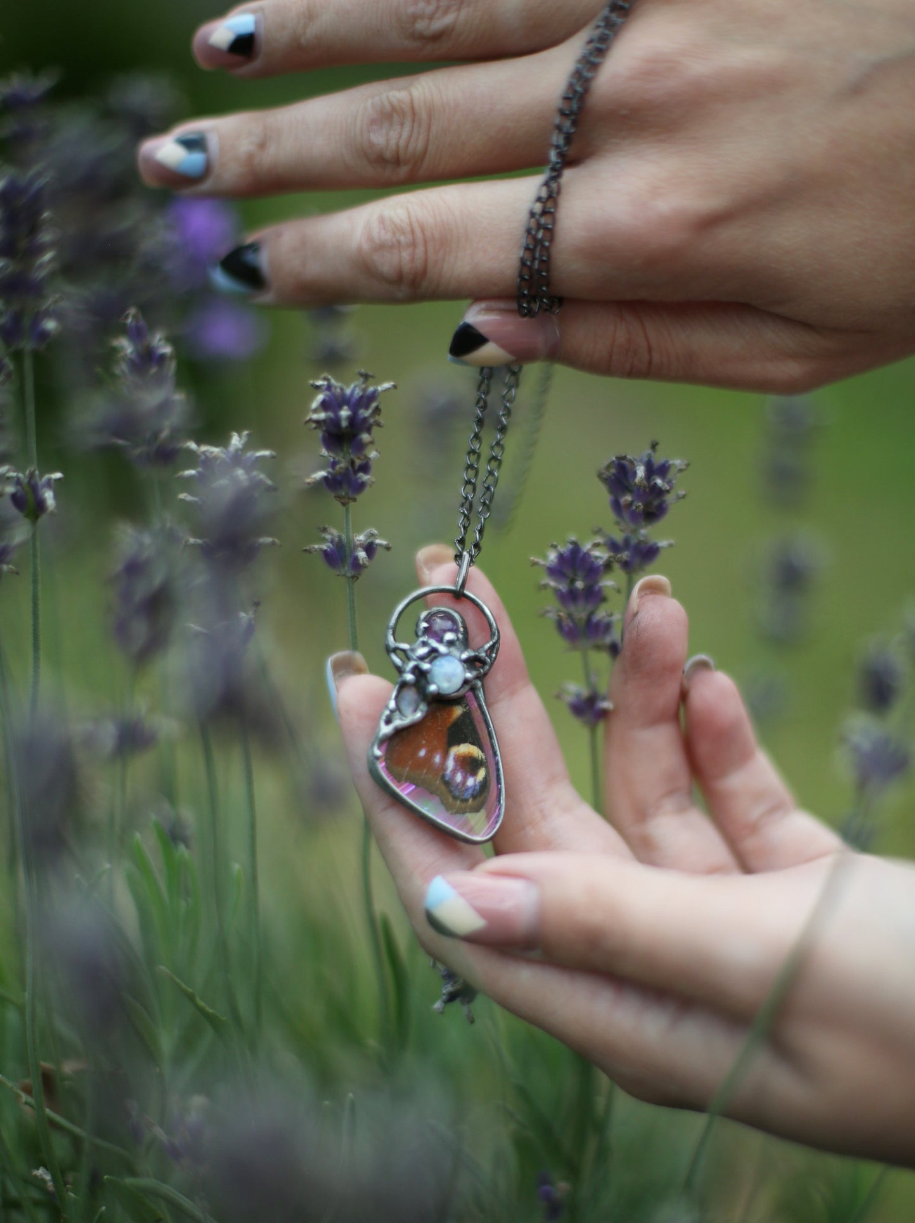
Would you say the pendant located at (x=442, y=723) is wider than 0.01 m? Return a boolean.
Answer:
true
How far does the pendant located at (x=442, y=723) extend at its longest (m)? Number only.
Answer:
0.046
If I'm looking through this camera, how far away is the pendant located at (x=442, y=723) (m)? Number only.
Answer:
0.263
